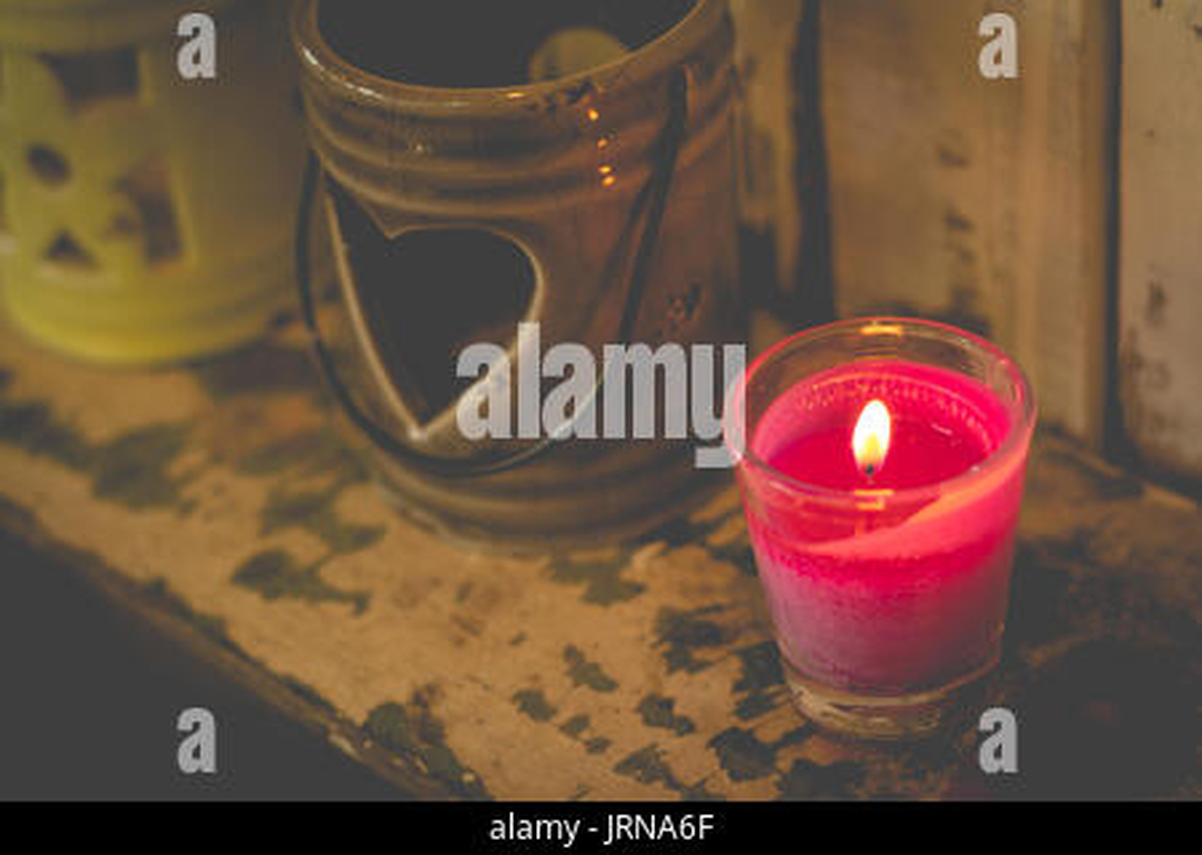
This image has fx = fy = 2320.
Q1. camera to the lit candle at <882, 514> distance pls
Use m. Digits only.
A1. 0.395

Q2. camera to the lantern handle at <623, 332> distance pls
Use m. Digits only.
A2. 0.443

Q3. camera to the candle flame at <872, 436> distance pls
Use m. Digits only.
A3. 0.410

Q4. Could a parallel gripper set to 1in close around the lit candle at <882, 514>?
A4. Nope

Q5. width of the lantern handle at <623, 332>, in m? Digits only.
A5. 0.085

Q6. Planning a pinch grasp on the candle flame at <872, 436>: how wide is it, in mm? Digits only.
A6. 6

